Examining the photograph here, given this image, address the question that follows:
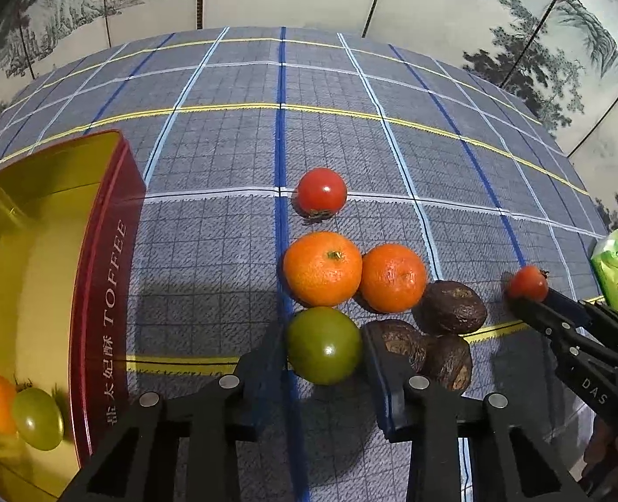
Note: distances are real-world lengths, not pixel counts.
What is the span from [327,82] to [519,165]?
0.277m

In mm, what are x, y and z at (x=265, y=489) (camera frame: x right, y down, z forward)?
(-24, 119, 95)

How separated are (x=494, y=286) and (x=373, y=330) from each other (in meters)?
0.134

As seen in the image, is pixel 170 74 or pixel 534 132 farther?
pixel 534 132

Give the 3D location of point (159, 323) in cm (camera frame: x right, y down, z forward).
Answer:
(-8.3, 3.9, 12.8)

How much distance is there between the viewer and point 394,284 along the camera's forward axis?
131 mm

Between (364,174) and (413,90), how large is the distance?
21.4 cm

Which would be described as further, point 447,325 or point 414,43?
point 414,43

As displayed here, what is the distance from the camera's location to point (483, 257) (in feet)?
0.603

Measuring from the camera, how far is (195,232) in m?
0.156

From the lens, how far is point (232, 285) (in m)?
0.144

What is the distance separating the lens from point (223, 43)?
30.4cm

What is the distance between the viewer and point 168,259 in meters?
0.146

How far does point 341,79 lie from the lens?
0.912 ft

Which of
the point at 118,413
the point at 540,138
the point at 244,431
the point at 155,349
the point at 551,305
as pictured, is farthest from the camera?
the point at 540,138

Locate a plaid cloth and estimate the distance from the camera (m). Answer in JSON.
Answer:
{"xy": [216, 244], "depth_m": 0.155}

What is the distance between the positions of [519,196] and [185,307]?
1.113 feet

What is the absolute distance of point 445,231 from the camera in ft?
0.617
